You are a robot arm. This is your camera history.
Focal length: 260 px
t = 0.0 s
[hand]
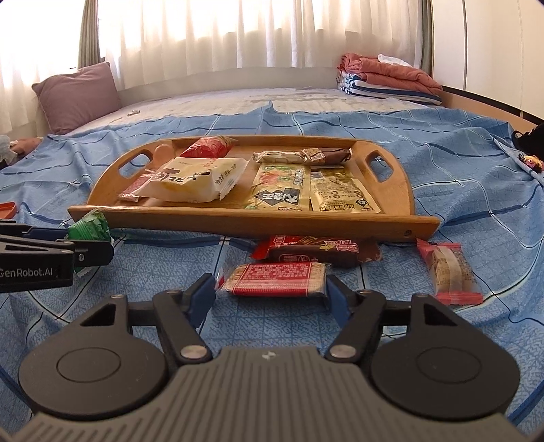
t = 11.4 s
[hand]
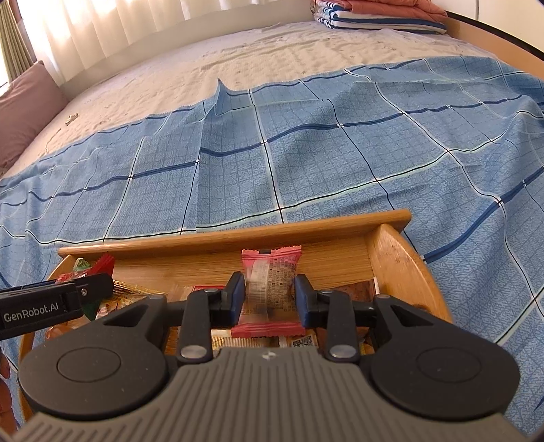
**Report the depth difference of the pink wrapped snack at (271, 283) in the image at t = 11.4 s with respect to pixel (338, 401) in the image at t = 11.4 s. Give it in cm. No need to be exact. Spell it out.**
ten centimetres

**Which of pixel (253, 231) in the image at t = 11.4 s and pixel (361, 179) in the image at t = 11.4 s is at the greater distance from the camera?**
pixel (361, 179) in the image at t = 11.4 s

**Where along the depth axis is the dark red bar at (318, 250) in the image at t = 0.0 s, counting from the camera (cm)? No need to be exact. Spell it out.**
eighteen centimetres

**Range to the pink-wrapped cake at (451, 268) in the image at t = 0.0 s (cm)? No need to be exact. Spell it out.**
fifteen centimetres

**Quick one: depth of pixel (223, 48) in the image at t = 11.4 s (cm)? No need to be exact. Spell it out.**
seventy-nine centimetres

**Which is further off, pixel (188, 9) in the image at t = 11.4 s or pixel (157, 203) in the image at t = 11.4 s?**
pixel (188, 9) in the image at t = 11.4 s

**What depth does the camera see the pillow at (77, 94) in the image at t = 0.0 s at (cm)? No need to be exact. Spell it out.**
one hundred three centimetres

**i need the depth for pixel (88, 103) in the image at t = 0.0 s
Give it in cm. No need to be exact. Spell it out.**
one hundred thirteen centimetres

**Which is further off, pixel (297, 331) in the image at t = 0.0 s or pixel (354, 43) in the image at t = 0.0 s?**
pixel (354, 43) in the image at t = 0.0 s

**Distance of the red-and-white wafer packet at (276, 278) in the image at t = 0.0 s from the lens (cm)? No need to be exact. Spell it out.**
fifteen centimetres

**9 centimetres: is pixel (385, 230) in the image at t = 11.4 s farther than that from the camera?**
yes

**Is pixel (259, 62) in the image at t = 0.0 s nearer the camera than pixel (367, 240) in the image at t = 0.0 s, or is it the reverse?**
pixel (367, 240) in the image at t = 0.0 s

